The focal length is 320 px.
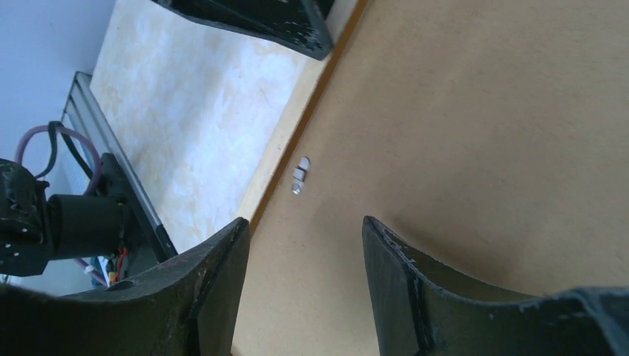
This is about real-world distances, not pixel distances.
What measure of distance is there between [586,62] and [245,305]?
0.219m

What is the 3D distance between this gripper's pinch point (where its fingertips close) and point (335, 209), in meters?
0.033

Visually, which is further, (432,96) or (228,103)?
(228,103)

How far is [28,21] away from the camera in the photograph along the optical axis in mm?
432

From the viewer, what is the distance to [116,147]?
38.9 cm

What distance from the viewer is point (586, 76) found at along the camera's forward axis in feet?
0.389

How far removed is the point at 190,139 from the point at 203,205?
0.210 ft

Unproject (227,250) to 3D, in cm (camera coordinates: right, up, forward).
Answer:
(-3.0, -2.4, 10.8)

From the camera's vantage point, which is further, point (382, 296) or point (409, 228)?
point (409, 228)

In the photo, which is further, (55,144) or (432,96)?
(55,144)

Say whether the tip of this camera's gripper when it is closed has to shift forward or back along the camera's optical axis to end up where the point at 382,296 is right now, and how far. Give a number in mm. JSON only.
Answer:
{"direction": "back", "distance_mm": 38}

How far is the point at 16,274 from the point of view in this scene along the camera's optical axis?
267 mm

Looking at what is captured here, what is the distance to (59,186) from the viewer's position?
0.502m

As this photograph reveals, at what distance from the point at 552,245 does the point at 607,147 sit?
40mm

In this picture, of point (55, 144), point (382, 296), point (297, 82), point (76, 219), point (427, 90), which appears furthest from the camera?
point (55, 144)

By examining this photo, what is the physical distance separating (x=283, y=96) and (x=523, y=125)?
14.5 centimetres

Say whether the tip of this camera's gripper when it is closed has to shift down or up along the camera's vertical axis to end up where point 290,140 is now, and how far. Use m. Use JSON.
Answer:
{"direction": "up", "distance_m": 0.045}

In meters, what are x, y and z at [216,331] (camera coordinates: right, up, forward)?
(-0.030, -0.046, 0.096)

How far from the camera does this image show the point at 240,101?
249mm

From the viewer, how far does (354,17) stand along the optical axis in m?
0.172

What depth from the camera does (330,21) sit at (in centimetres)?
18.2

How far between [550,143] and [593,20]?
47 mm

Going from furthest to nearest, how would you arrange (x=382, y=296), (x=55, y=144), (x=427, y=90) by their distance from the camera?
(x=55, y=144)
(x=427, y=90)
(x=382, y=296)

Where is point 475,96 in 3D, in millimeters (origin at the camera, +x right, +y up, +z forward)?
(71, 37, 141)

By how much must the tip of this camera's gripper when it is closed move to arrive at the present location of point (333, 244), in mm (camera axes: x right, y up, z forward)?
(14, -15, 29)

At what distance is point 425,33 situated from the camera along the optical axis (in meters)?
0.153

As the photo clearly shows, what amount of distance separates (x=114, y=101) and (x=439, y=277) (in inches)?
17.66
